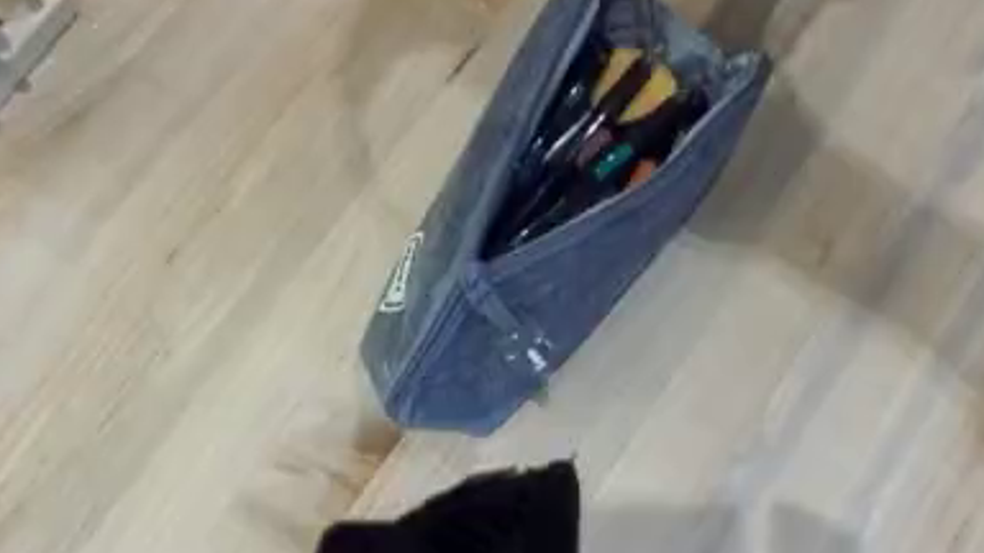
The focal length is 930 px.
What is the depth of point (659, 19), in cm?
45.4
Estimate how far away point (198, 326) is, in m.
0.452
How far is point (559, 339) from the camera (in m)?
0.418
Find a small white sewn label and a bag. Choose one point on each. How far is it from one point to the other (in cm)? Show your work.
Small white sewn label: pixel (393, 303), depth ≈ 41.5 cm
Bag: pixel (483, 321), depth ≈ 37.4 cm
Gap across the image ≈ 4.6 cm
Depth gap = 41.5 - 37.4 = 4.1 cm
Distance = sqrt(gap across the image^2 + depth gap^2) = sqrt(4.6^2 + 4.1^2) = 6.2 cm
